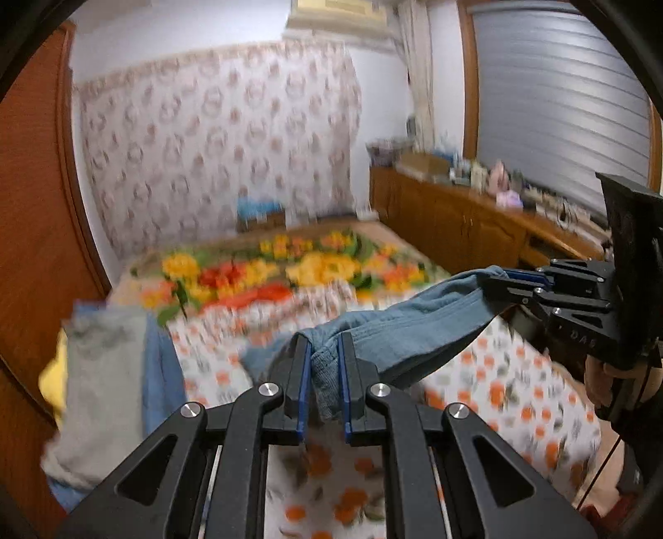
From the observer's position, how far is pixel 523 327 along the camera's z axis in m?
1.22

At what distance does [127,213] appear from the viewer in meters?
1.47

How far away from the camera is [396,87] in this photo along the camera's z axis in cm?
172.7

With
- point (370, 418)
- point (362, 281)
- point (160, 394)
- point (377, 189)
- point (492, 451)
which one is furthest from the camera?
point (377, 189)

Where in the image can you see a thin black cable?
(601, 469)

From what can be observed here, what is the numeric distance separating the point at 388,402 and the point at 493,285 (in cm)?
14.8

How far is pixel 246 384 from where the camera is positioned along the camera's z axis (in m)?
0.30

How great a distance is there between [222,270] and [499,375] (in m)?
1.02

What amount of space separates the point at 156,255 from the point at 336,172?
149.0 cm

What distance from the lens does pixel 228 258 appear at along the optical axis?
112.4cm

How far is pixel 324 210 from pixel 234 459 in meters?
2.15

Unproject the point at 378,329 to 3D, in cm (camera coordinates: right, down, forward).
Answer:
(2.9, 2.7, 13.4)

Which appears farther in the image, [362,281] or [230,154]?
[230,154]

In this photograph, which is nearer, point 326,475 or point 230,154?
point 326,475

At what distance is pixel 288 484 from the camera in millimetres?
194

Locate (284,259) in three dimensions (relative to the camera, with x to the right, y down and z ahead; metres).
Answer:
(-0.181, -0.087, 1.123)

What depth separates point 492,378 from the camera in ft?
0.94

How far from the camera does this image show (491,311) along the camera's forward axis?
16.2 centimetres
